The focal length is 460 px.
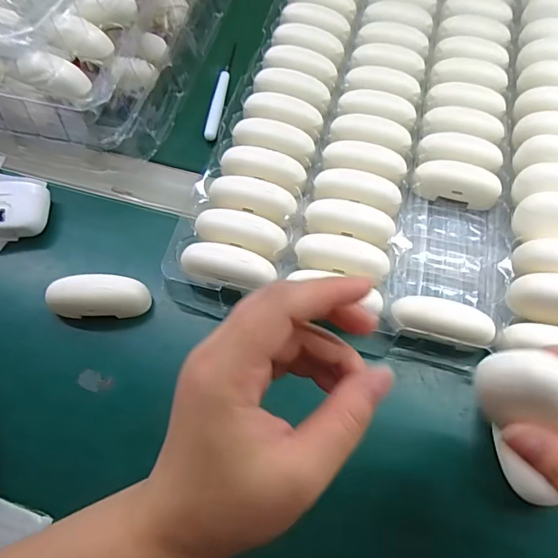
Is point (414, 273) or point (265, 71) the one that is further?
point (265, 71)

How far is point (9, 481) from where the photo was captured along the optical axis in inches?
11.14

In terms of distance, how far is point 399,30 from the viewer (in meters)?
0.440

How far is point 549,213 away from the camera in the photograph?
0.333m

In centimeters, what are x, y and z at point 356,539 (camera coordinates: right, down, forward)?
(4.6, 15.6, 27.7)

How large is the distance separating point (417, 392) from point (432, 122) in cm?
22.4

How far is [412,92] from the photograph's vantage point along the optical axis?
405 mm

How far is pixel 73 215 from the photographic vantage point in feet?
1.184

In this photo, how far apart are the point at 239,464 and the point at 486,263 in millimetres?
260

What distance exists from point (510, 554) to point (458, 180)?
25.4 cm

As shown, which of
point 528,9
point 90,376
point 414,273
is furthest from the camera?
point 528,9

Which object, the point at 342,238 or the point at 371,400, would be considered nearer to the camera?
the point at 371,400

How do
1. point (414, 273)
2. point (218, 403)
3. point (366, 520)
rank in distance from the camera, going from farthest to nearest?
point (414, 273), point (366, 520), point (218, 403)

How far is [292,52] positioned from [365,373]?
332mm

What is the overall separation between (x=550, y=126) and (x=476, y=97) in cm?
6.5

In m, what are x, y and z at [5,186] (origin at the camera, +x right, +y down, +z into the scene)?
(-0.199, -0.067, 0.338)

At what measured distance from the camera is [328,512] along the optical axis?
283 millimetres

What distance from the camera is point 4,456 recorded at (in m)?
0.288

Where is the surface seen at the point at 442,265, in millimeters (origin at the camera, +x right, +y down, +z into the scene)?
(123, -10, 348)

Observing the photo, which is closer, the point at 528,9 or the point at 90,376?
the point at 90,376

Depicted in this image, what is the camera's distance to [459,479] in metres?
0.289

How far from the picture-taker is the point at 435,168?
1.184 feet

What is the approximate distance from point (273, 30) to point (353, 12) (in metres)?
0.087
